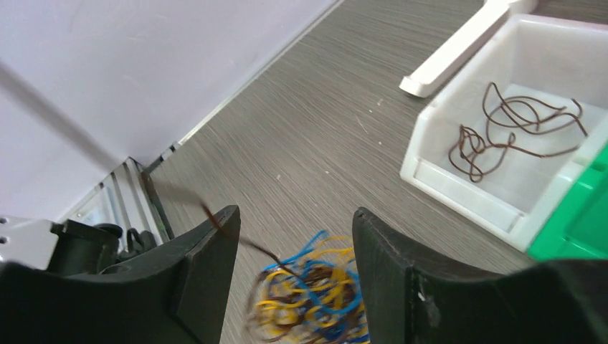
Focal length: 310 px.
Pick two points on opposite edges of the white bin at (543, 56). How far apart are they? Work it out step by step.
Actual span ≈ 12.7 cm
Opposite edges: (462, 69), (587, 163)
Span in the image = sqrt((587 - 462)^2 + (163 - 69)^2) = 156 px
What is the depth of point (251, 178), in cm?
44.0
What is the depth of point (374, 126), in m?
0.393
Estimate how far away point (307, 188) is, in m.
0.388
